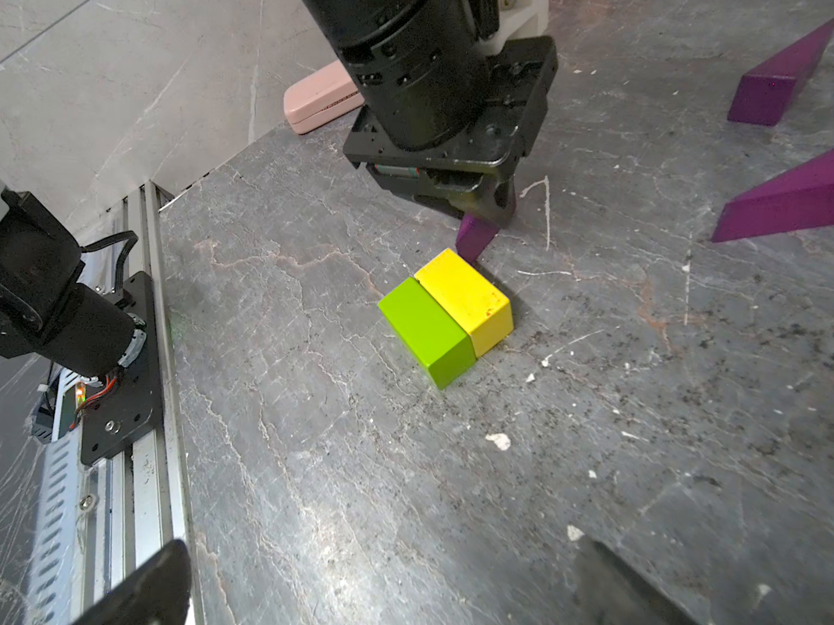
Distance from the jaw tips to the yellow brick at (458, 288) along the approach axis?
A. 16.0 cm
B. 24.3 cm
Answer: A
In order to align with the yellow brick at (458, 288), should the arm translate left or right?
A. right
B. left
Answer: A
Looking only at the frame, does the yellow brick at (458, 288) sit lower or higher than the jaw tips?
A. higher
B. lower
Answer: A
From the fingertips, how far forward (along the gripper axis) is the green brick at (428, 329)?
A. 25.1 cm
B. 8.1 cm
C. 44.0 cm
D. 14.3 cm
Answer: D
